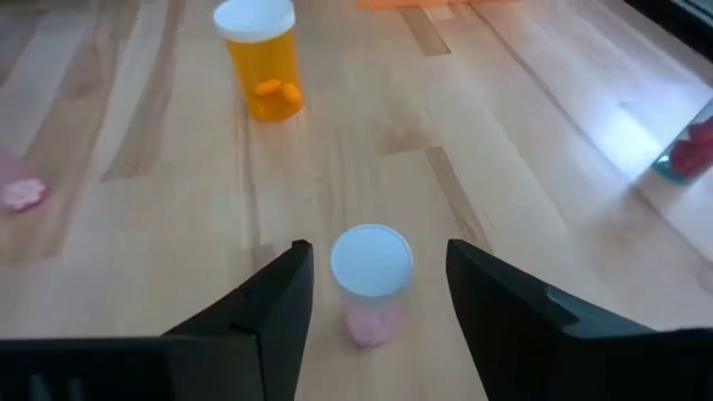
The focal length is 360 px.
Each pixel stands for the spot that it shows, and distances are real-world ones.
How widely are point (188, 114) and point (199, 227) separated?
0.324 ft

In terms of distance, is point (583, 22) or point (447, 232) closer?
point (447, 232)

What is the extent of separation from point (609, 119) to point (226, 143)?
25.0 centimetres

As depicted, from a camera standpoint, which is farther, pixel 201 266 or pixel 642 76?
pixel 642 76

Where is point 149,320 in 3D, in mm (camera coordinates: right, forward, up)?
(-93, 164, -56)

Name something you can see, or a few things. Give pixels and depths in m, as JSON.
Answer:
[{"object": "white cap", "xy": [373, 262], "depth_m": 0.112}]

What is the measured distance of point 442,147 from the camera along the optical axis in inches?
8.84

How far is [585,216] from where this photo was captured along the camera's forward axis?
19.1cm

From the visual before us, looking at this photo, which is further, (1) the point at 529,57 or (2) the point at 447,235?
(1) the point at 529,57

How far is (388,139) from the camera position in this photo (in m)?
0.230

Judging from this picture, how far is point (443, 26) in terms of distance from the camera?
1.020 feet

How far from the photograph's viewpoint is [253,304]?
2.69 inches

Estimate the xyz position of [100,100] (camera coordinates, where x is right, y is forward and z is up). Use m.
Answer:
(-0.185, 0.262, 0.070)

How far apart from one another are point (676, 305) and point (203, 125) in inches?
10.90

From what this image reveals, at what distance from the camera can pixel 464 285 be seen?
9.3 cm

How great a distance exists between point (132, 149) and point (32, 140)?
2.81 inches

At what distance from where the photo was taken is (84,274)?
178 millimetres

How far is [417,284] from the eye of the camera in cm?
17.1
